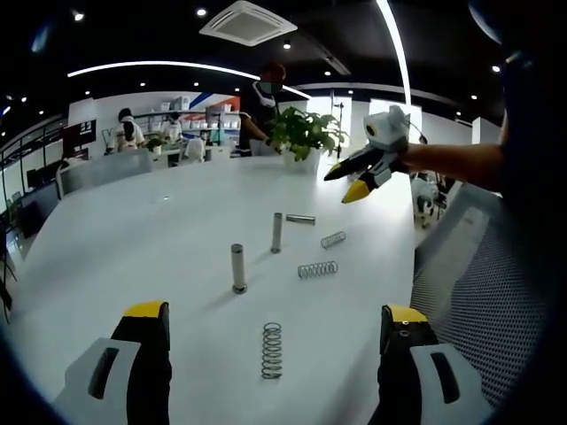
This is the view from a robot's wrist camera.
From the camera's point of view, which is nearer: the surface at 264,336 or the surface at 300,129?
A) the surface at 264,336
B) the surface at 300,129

A)

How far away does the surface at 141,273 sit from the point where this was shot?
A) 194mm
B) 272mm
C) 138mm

A)

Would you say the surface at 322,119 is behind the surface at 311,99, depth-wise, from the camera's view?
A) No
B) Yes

A)

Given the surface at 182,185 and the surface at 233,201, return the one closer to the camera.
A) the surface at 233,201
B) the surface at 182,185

A)

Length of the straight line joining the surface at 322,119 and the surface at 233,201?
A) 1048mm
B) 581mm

B)

